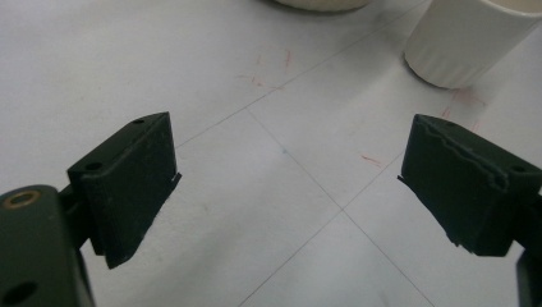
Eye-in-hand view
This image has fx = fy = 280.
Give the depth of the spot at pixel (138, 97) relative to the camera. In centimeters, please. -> About 18.5 centimeters
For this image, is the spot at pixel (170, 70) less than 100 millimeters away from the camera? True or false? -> False
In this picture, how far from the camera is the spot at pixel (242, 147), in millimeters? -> About 176 millimeters
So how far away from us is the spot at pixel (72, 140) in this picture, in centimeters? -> About 16.4 centimeters
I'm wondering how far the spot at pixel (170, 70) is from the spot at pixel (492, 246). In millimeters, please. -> About 201 millimeters
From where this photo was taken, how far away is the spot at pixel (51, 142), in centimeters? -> About 16.1 centimeters
